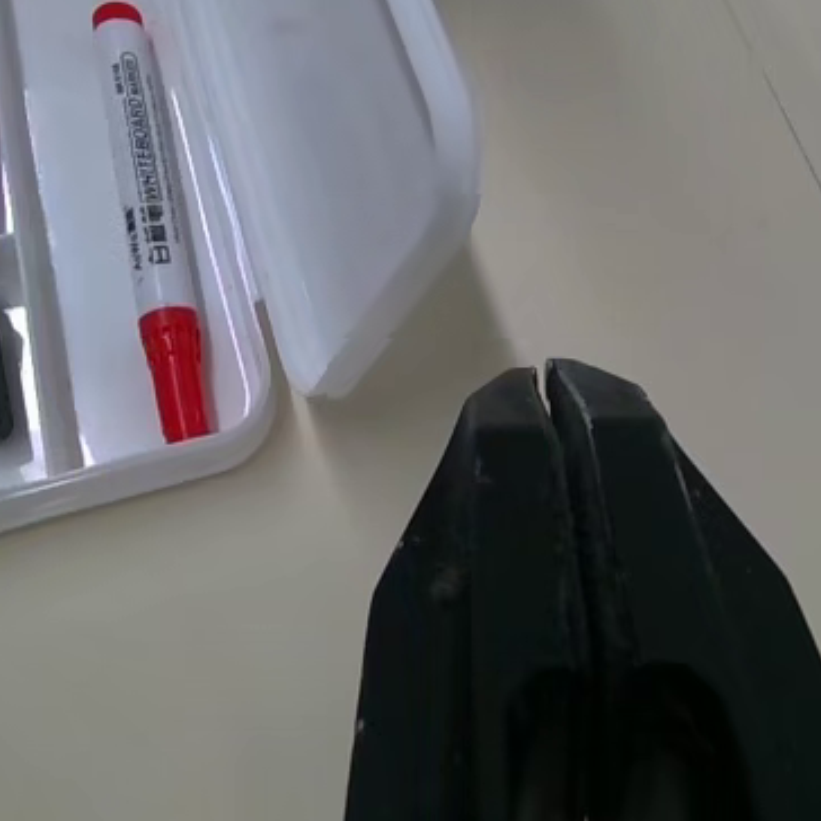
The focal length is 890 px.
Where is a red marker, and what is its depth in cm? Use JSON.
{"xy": [138, 116], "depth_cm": 23.7}
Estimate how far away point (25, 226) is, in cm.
21.9
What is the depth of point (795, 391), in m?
0.246
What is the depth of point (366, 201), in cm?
18.0
